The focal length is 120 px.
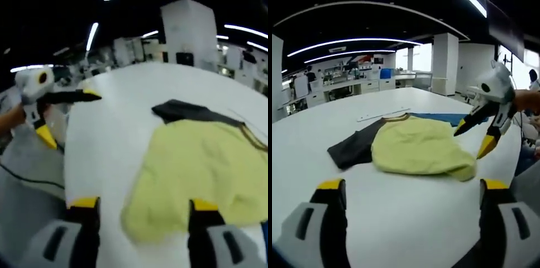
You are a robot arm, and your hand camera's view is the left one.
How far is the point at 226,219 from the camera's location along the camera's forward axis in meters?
0.102

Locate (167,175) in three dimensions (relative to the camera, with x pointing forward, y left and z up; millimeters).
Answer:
(195, -61, -75)

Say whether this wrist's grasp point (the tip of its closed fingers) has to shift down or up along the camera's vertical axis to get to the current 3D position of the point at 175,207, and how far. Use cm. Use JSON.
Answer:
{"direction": "down", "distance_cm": 4.8}

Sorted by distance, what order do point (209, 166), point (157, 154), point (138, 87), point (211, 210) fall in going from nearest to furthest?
point (211, 210)
point (209, 166)
point (157, 154)
point (138, 87)

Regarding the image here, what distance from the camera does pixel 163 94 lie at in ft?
1.548

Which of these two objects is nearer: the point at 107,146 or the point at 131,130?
the point at 107,146

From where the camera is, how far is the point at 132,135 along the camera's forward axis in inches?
11.93

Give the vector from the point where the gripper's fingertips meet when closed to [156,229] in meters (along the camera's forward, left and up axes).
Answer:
(0.007, -0.010, -0.074)

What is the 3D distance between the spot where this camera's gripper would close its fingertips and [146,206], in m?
0.063

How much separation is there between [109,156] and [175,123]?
186 millimetres

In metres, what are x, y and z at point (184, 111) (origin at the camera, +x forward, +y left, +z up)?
(0.331, -0.151, 0.072)

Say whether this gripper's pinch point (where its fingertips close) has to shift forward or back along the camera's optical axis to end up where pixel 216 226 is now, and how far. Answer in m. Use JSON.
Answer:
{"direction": "back", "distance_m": 0.077}

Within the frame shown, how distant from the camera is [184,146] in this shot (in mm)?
235

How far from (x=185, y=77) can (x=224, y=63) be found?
6.480 ft

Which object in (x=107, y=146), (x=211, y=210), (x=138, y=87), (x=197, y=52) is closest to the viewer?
(x=211, y=210)

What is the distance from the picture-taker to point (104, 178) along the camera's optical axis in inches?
8.61

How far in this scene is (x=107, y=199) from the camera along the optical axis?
0.184 metres

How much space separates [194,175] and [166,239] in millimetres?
123

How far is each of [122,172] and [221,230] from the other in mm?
201

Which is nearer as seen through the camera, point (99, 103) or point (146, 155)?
point (146, 155)

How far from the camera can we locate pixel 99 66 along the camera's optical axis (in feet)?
15.510

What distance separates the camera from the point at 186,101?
1.298 feet

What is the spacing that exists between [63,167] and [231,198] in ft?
1.261

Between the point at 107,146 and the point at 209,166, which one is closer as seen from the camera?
the point at 209,166

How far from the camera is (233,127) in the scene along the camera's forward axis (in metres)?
0.244

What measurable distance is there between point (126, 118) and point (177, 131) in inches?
6.58

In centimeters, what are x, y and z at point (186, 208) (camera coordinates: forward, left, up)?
(14.2, -8.1, -11.5)
